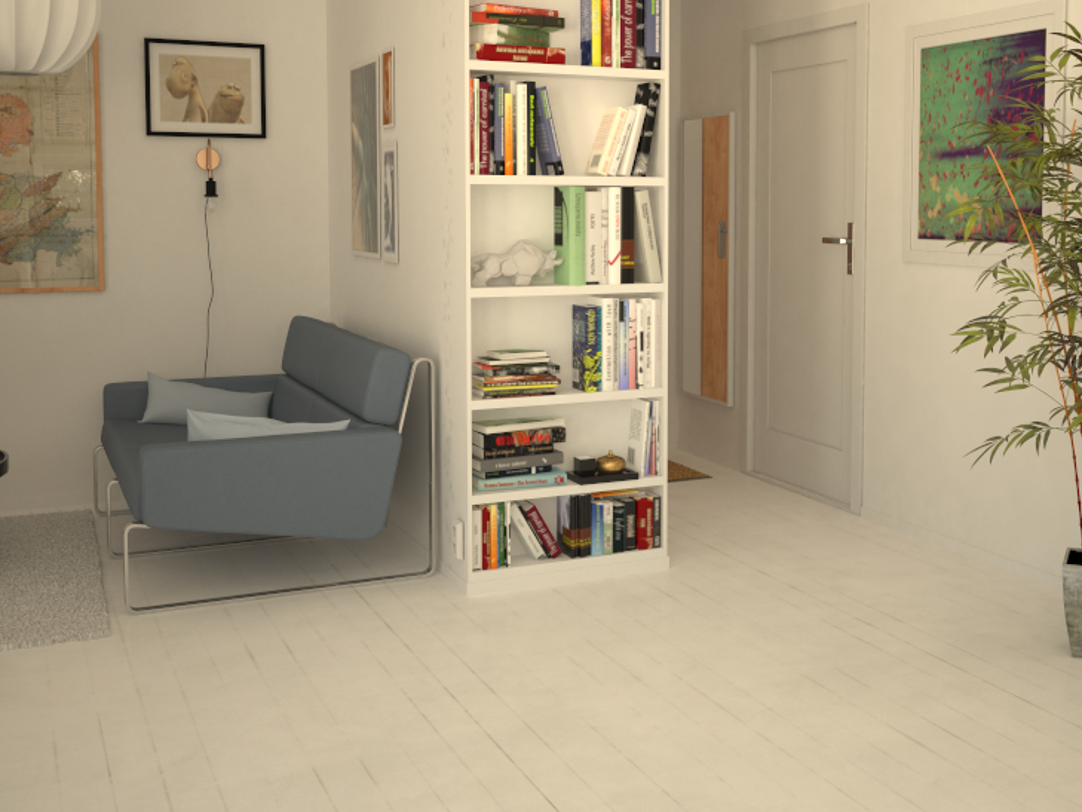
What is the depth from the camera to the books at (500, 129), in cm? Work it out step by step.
Opposite edges: (500, 84), (500, 175)
Real size across the view: about 29.3 cm
Size in the image = 175 - 84 = 91 px
Focal length: about 1320 px
Depth = focal length * real size / size in the image = 1320 * 29.3 / 91 = 425.0 cm
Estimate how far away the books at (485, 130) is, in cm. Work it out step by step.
Opposite edges: (485, 75), (485, 174)
Real size across the view: about 31.9 cm
Size in the image = 174 - 75 = 99 px
Depth = focal length * real size / size in the image = 1320 * 31.9 / 99 = 425.3 cm
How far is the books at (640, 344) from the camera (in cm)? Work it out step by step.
Opposite edges: (639, 300), (642, 386)
Real size across the view: about 29.5 cm
Size in the image = sqrt((642 - 639)^2 + (386 - 300)^2) = 86 px
Depth = focal length * real size / size in the image = 1320 * 29.5 / 86 = 452.8 cm
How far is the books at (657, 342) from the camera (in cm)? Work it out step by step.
Opposite edges: (657, 297), (658, 387)
Real size across the view: about 31.2 cm
Size in the image = sqrt((658 - 657)^2 + (387 - 297)^2) = 90 px
Depth = focal length * real size / size in the image = 1320 * 31.2 / 90 = 457.6 cm
